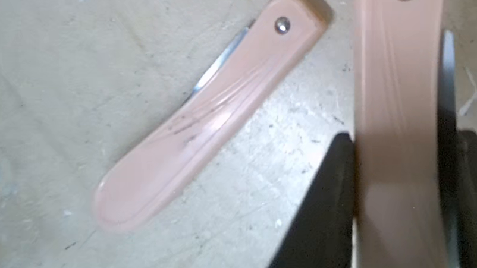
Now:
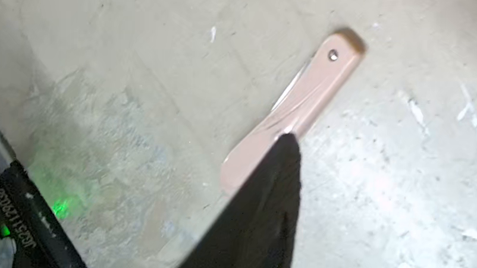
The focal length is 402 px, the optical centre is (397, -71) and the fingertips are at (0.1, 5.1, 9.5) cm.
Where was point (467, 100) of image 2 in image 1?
[474, 89]
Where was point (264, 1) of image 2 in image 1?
out of view
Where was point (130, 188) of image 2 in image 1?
out of view
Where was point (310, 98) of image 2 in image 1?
[246, 86]
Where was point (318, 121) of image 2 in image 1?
[255, 118]
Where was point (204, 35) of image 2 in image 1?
out of view
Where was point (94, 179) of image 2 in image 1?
out of view
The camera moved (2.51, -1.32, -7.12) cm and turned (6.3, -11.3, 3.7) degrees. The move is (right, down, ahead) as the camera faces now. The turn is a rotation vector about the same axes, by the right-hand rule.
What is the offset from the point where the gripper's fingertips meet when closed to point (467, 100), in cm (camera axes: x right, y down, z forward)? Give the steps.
Same point in image 1: (474, 89)
Lens distortion: small
With the camera's turn undone = (474, 89) rotated by (-6.3, 11.3, -3.7) degrees = (581, 147)
Shift in x = 581 - 467 = 114 px
Pixels from centre = 581 - 397 = 184 px
Depth = (focal length * move right - pixels from centre * move ahead) / shift = (402 * 2.51 - 184 * (-7.12)) / 114 = (1009.02 - (-1310.08)) / 114 = 2319.1 / 114 = 20.3 cm
Right of the camera ≈ 3.5 cm
Down from the camera ≈ 8.1 cm
Offset = (right, down, depth) - fingertips = (3.5, 8.1, 20.3) - (0.1, 5.1, 9.5) = (3.4, 3.0, 10.8) cm
Between the fingers? no
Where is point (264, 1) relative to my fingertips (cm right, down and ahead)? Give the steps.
Same point in image 1: out of view, so can't triangulate
Estimated depth ≈ 24.4 cm
Right of the camera ≈ -8.1 cm
Down from the camera ≈ 4.1 cm
Offset = (right, down, depth) - fingertips = (-8.1, 4.1, 24.4) - (0.1, 5.1, 9.5) = (-8.2, -1.0, 14.9) cm
Between the fingers? no
